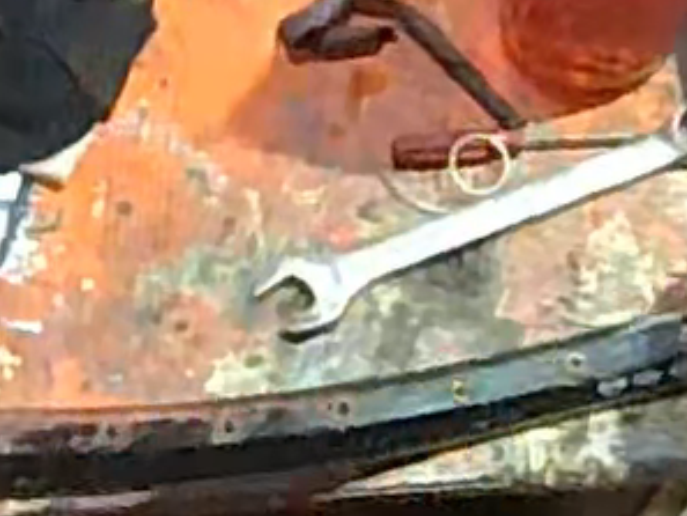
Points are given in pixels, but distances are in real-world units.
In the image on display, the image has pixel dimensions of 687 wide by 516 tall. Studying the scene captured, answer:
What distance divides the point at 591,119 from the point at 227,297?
6.57 inches

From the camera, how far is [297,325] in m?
0.591

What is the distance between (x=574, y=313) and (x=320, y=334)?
10.1cm

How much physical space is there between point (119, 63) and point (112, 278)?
9.5 cm

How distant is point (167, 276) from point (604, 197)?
18.1cm

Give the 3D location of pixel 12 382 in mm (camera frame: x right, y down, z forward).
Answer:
(-128, 48, 582)

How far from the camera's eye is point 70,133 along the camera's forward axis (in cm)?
62.2

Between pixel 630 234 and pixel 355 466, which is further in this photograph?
pixel 630 234

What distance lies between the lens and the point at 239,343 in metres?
0.593

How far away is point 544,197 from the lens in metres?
0.615

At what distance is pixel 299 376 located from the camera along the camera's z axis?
58.7 centimetres

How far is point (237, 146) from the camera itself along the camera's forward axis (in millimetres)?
631

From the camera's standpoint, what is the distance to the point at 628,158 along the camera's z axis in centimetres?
61.5

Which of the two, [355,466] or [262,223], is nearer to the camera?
[355,466]

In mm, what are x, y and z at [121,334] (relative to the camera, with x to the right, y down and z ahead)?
(-88, 30, 595)

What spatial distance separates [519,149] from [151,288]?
161mm

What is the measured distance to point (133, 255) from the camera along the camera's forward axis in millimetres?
609

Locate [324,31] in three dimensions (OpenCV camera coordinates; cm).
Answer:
(-0.8, -9.6, 65.0)

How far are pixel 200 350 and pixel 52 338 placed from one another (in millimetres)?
58

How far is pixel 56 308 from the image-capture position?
59.8 cm

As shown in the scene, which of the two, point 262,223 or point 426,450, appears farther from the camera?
point 262,223
